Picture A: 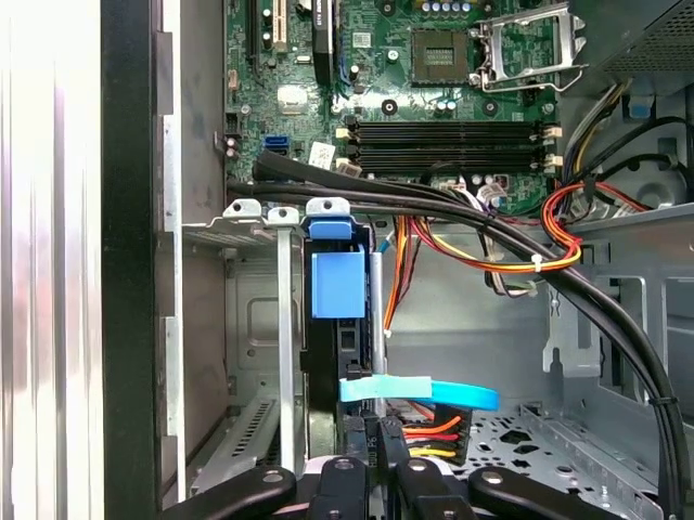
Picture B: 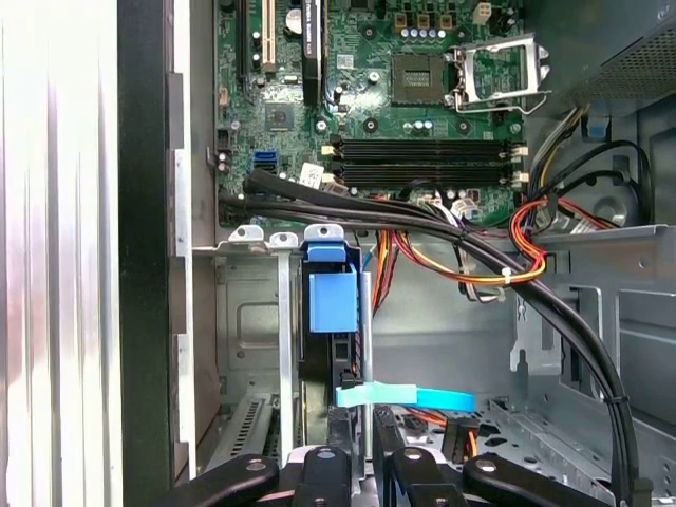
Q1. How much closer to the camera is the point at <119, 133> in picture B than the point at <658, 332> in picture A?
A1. 5.4 centimeters.

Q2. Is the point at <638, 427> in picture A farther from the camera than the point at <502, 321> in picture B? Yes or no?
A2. No.

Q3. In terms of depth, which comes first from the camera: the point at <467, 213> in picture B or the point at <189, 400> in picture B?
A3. The point at <189, 400> in picture B.

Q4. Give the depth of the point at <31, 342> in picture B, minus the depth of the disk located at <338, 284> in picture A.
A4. 15.7 centimeters.

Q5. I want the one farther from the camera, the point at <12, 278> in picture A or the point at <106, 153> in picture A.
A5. The point at <12, 278> in picture A.

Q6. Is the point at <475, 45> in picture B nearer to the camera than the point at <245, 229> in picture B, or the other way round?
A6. The point at <245, 229> in picture B.

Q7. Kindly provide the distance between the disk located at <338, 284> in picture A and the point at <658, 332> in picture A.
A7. 17.2 centimeters.

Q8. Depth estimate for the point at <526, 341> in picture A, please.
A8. 33.0 centimeters.

